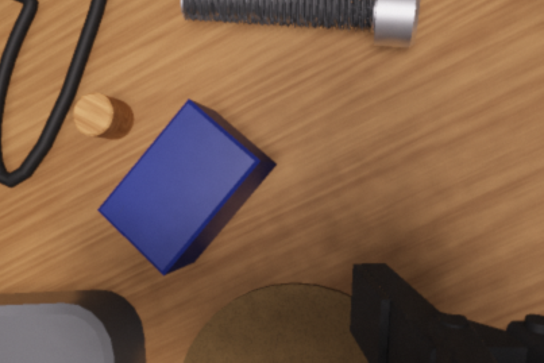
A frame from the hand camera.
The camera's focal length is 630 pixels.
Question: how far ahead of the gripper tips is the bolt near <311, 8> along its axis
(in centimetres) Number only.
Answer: 9.9

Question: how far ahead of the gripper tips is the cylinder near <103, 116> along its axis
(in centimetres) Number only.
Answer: 10.9

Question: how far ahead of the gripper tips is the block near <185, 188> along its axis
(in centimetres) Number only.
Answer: 7.6

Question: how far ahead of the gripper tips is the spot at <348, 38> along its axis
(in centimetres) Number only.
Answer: 11.1

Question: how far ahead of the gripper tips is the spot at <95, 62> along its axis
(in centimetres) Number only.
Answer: 14.3

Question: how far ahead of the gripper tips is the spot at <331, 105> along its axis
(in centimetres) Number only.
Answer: 10.7

